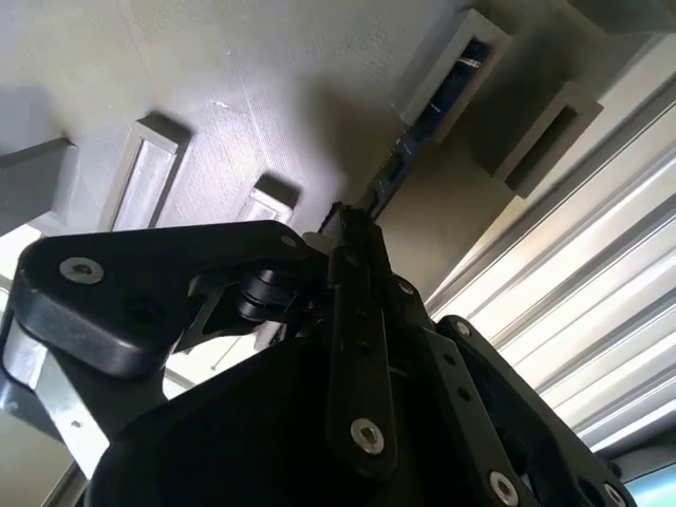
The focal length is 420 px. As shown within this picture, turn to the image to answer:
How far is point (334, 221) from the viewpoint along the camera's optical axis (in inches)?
6.10

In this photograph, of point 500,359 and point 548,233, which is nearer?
point 500,359

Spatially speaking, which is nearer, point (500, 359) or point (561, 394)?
point (500, 359)

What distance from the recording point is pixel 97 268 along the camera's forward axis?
0.07 metres

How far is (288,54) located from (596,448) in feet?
0.85

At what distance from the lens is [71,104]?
0.510ft

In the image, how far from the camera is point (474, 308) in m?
0.20

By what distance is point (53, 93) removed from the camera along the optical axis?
0.505 ft

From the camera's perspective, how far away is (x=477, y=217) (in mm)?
167

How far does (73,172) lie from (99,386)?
0.13 meters

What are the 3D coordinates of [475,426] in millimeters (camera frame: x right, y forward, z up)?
(24, 73, -30)

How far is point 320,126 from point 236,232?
68 millimetres

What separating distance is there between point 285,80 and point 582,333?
0.579 ft

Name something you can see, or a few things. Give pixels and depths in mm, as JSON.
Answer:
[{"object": "ram", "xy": [407, 158], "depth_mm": 150}]

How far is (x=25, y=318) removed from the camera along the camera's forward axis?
0.216ft

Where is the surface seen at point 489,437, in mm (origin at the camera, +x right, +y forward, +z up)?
(26, 71, -32)

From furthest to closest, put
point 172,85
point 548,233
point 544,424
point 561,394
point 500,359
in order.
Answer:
point 561,394
point 548,233
point 172,85
point 500,359
point 544,424

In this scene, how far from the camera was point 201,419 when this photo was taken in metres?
0.06
